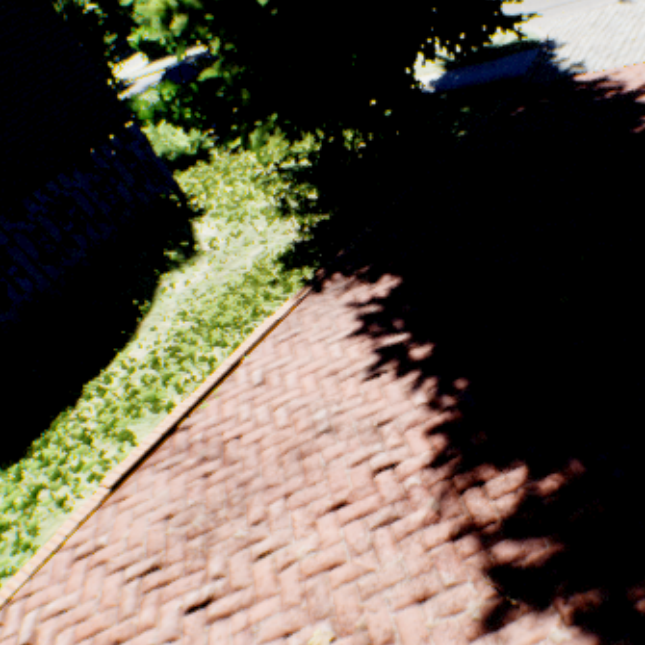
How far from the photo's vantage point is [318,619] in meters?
3.80

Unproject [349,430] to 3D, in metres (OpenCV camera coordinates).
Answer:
(0.25, 0.89, 5.13)

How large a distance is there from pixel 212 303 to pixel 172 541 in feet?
13.5

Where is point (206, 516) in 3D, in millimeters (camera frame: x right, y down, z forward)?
(-861, 1534, 5089)

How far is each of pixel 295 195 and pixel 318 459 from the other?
6.32 meters

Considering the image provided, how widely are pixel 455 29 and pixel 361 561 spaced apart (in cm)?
792

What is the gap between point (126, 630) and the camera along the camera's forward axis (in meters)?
4.51

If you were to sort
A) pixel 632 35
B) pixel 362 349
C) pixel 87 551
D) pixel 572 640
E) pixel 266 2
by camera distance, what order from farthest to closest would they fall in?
pixel 632 35
pixel 266 2
pixel 362 349
pixel 87 551
pixel 572 640

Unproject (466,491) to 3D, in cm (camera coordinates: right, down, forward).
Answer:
(98, 114, 402)

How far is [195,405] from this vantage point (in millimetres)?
6530

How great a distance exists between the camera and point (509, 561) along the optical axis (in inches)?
136

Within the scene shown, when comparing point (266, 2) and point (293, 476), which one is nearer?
point (293, 476)

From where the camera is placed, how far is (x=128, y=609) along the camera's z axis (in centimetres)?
467

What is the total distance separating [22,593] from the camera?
540 centimetres

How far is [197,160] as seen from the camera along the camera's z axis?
549 inches

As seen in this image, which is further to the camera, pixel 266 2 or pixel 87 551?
pixel 266 2

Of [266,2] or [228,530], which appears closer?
[228,530]

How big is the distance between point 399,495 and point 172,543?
6.18 feet

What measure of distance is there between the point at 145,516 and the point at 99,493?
0.75 meters

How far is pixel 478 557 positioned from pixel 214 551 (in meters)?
2.06

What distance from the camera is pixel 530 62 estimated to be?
472 inches

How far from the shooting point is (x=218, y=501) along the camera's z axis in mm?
5175

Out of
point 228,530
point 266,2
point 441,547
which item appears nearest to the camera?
point 441,547
